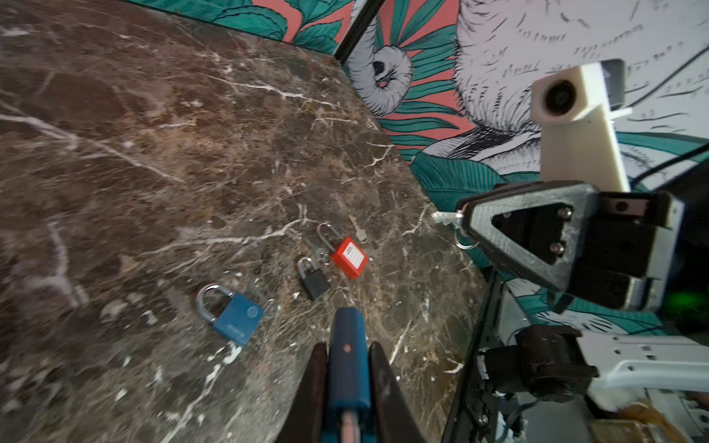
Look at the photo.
Let me know the depth of the red padlock at pixel (x=348, y=256).
Options: 7.9 inches | 13.9 inches
13.9 inches
Let me know the depth of the small silver key at pixel (x=360, y=233).
Options: 16.6 inches | 7.6 inches
16.6 inches
Let me know the depth of the black padlock at pixel (x=316, y=283).
Options: 18.2 inches | 12.3 inches
12.3 inches
Let me know the depth of the blue padlock at pixel (x=237, y=322).
Options: 9.3 inches | 31.4 inches | 17.1 inches
9.3 inches
The blue padlock at pixel (x=237, y=322) — how long is it?
Options: 2.5 inches | 3.9 inches
2.5 inches
